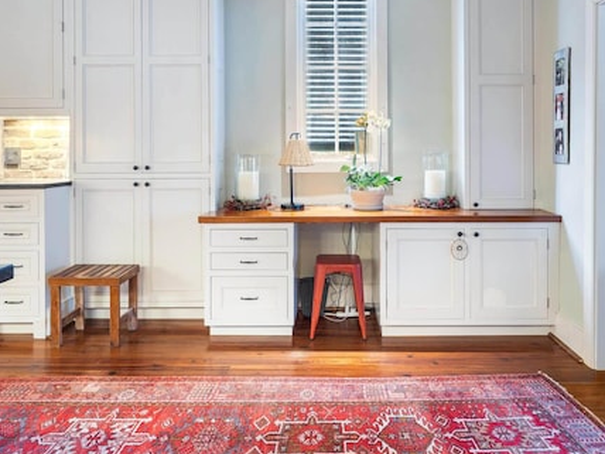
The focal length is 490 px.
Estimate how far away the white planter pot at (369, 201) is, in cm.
345.5
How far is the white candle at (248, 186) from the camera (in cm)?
360.4
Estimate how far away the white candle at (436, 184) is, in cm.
363.7
